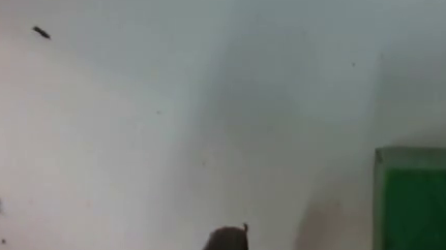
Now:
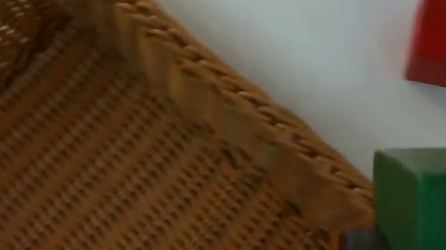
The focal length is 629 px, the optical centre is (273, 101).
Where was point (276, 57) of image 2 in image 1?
out of view
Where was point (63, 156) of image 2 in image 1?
out of view
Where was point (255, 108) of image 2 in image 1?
out of view
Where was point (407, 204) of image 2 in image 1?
on the gripper
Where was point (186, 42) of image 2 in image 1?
out of view
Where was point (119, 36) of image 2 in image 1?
out of view
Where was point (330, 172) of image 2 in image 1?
out of view
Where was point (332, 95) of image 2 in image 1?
out of view
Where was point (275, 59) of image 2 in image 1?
out of view
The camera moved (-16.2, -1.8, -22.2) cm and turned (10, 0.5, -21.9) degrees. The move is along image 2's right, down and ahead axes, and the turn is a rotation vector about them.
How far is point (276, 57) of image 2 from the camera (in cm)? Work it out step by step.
In image 1: out of view, so can't triangulate
Estimated depth ~ 38.7 cm
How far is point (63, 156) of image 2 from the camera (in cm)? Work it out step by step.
In image 1: out of view, so can't triangulate
Estimated depth ~ 37.1 cm
